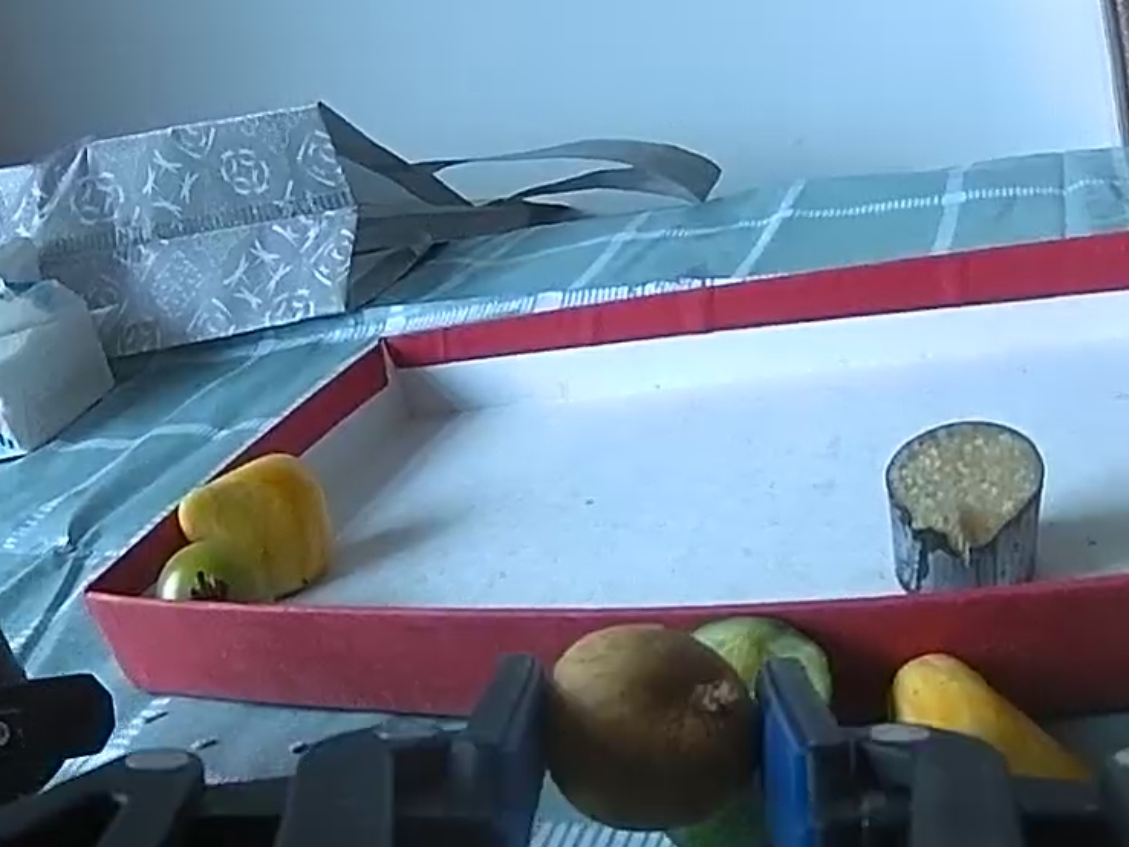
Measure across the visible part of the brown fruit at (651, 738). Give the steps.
Physical span ≈ 2.4 cm
Endpoints: (651, 626), (651, 829)
Apparent span = 829 - 626 = 203 px
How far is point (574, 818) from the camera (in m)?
0.223
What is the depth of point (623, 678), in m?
0.126
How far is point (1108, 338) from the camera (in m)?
0.349
